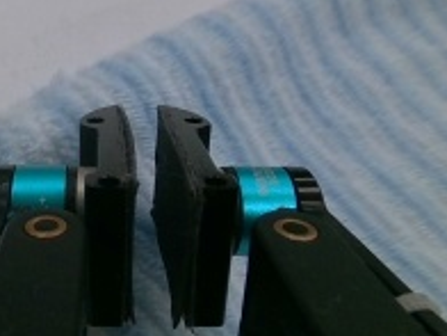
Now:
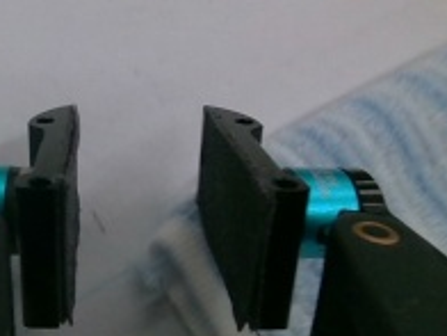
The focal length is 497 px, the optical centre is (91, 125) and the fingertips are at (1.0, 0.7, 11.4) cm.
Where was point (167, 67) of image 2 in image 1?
out of view
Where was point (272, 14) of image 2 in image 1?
out of view
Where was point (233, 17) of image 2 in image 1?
out of view
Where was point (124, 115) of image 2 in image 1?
out of view
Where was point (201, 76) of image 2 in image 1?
[11, 35]
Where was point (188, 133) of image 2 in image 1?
out of view
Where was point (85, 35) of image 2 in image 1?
out of view
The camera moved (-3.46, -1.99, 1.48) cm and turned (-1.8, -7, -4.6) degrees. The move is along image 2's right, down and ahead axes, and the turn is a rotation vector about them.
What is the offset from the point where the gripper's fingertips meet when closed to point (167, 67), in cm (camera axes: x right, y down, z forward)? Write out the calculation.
Same point in image 1: out of view, so can't triangulate
Depth by eye ≈ 13.7 cm
Right of the camera = (x - centre x) * depth / focal length = (167 - 91) * 13.7 / 497 = 2.1 cm
Down from the camera = (y - centre y) * depth / focal length = (67 - 125) * 13.7 / 497 = -1.6 cm
Offset = (right, down, depth) - fingertips = (2.1, -1.6, 13.7) - (1.0, 0.7, 11.4) = (1.1, -2.3, 2.3) cm
Between the fingers? no
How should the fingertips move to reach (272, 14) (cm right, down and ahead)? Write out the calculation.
Same point in image 1: out of view, so can't triangulate
Depth by eye ≈ 15.6 cm
Right of the camera = (x - centre x) * depth / focal length = (272 - 91) * 15.6 / 497 = 5.7 cm
Down from the camera = (y - centre y) * depth / focal length = (14 - 125) * 15.6 / 497 = -3.5 cm
Offset = (right, down, depth) - fingertips = (5.7, -3.5, 15.6) - (1.0, 0.7, 11.4) = (4.7, -4.2, 4.2) cm
Between the fingers? no
